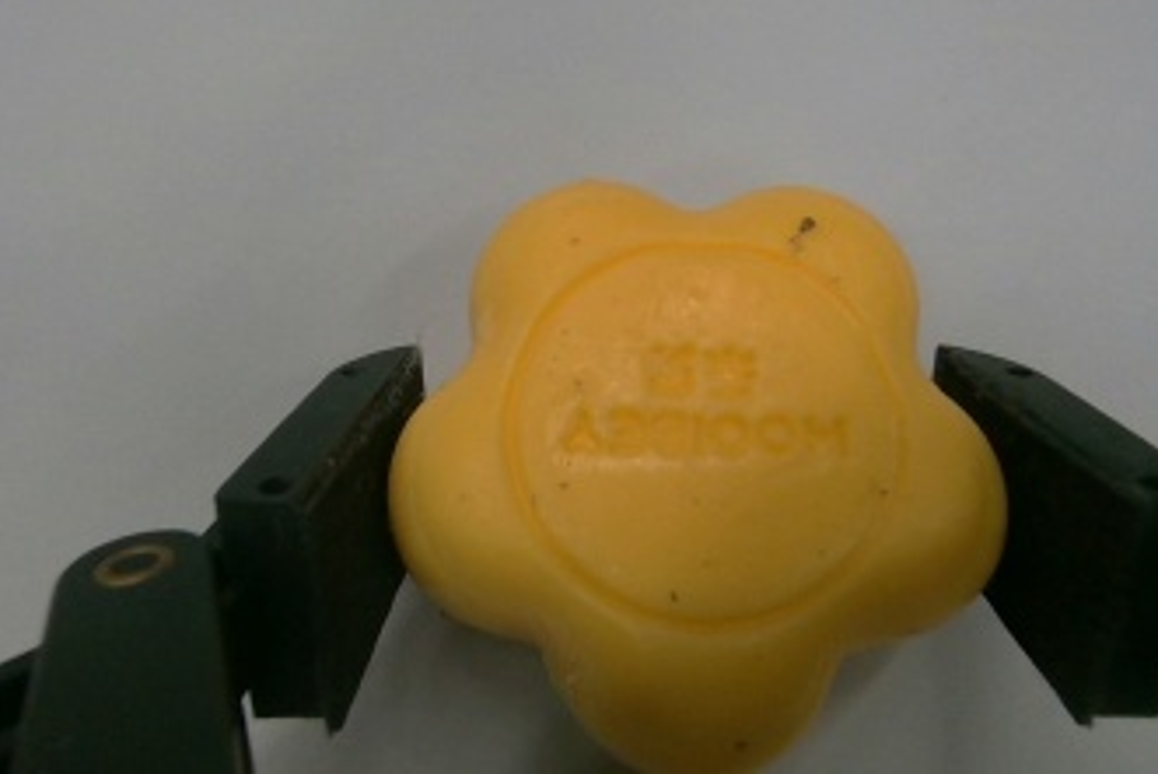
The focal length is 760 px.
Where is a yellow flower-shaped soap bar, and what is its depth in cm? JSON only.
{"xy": [697, 499], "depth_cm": 6.3}
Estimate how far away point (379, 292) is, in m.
0.116
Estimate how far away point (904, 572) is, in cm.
6.4
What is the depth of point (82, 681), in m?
0.051
